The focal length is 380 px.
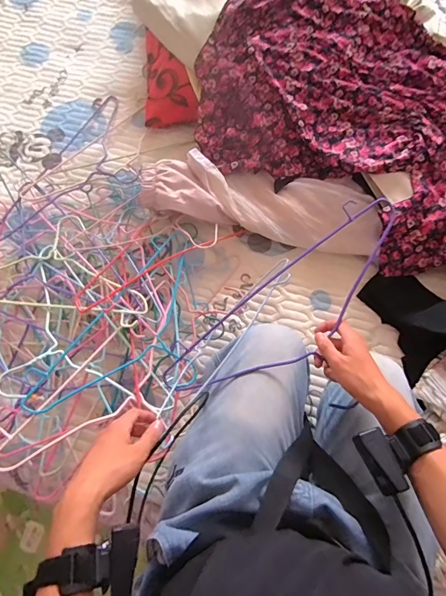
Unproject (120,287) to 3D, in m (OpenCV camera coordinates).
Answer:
(-0.189, -0.021, 0.704)

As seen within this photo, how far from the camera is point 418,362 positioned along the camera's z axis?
2.316ft

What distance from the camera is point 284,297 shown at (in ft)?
2.49

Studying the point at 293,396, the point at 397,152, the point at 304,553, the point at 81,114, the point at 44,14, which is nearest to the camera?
the point at 304,553

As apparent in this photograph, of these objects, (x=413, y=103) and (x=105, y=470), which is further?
(x=413, y=103)

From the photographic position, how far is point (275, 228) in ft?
2.47

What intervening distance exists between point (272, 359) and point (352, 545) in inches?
9.57

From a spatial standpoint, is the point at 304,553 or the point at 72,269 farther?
the point at 72,269

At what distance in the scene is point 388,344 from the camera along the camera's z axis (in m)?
0.74

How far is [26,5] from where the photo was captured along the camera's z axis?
974mm

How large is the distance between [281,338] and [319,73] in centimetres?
54.3

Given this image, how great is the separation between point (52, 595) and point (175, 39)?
92.9 centimetres

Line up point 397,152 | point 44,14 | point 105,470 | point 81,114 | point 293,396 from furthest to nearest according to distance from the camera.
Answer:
point 44,14 → point 81,114 → point 397,152 → point 293,396 → point 105,470

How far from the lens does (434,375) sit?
66.6 cm

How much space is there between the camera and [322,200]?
751mm

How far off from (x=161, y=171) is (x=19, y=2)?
726mm

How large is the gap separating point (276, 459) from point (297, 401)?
0.318ft

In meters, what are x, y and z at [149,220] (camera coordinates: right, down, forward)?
(-0.151, -0.160, 0.770)

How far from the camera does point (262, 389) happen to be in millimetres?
568

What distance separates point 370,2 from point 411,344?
722 millimetres

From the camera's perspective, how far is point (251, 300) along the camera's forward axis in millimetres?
759

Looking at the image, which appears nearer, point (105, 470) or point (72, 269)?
point (105, 470)

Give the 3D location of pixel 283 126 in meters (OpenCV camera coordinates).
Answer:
(0.122, -0.346, 0.753)
